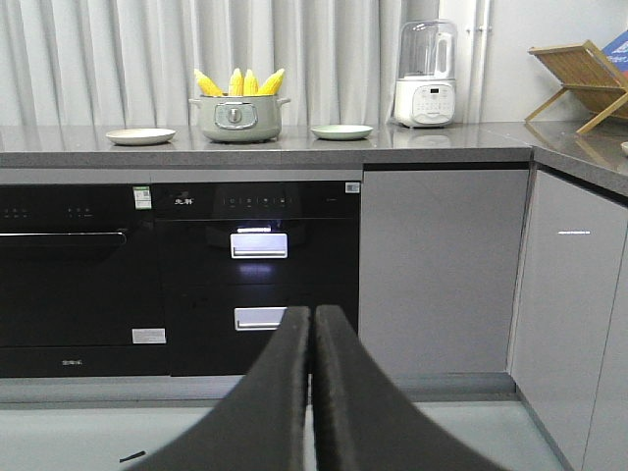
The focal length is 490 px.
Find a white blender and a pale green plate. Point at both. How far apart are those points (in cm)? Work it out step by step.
White blender: pixel (426, 76), depth ~ 169.5 cm
Pale green plate: pixel (341, 131), depth ~ 146.5 cm
Offset across the image ~ 38.5 cm
Depth offset = 169.5 - 146.5 = 23.0 cm
Distance = sqrt(offset across the image**2 + depth offset**2) = sqrt(38.5**2 + 23.0**2) = 44.8 cm
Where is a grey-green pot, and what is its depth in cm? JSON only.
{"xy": [235, 118], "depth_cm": 135.3}
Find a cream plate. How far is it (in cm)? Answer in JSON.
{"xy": [140, 136], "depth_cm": 136.8}
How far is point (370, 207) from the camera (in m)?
1.355
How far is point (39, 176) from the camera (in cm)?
132.1
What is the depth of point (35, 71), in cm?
183.7
